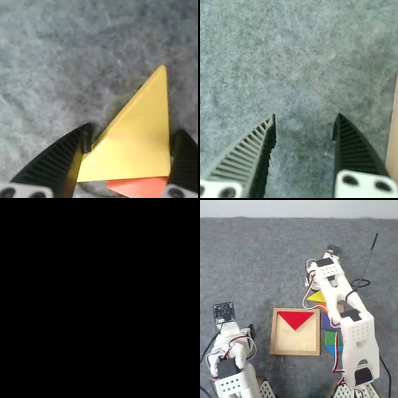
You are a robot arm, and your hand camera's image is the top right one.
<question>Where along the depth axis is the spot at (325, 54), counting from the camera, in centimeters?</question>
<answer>14.5 cm</answer>
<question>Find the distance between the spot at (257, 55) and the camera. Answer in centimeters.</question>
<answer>14.5 cm</answer>
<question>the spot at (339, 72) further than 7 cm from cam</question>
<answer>yes</answer>
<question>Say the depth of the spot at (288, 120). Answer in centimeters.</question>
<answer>13.8 cm</answer>
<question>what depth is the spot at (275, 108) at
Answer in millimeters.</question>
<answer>139 mm</answer>
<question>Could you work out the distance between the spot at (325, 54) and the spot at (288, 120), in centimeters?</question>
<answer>5.8 cm</answer>
